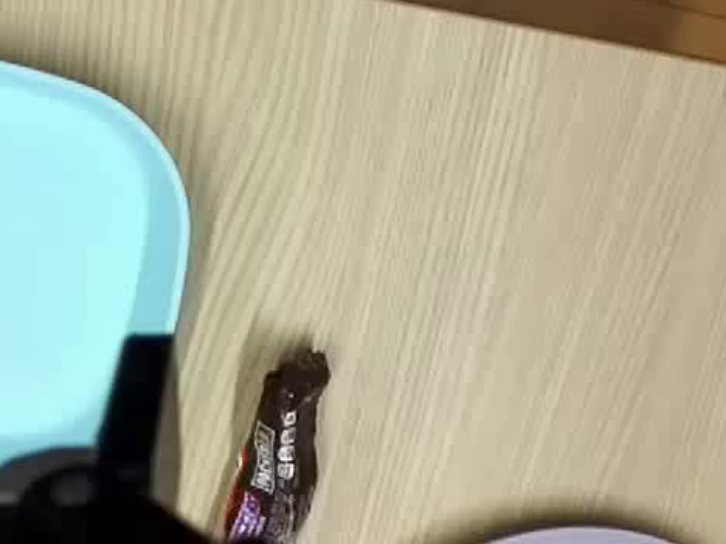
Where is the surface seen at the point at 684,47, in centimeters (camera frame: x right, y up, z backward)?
(37.2, 26.2, -134.7)

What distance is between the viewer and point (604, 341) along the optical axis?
554 mm

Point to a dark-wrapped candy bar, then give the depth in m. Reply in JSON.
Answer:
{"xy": [281, 444], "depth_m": 0.500}

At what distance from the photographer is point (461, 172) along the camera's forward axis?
0.509m

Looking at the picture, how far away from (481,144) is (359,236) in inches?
2.66

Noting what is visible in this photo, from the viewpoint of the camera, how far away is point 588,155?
520mm

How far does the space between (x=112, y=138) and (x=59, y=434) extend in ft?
0.455

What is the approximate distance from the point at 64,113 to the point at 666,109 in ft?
0.876

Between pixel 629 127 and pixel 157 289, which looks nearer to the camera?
pixel 157 289

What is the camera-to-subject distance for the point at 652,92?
51.8cm

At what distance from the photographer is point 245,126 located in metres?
0.479

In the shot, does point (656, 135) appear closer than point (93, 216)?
No

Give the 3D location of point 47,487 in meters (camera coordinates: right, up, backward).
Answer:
(-0.032, -0.022, -0.113)

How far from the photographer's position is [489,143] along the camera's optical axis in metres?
0.508

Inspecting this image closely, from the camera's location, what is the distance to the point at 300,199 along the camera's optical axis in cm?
49.6

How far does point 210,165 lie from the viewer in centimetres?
48.1
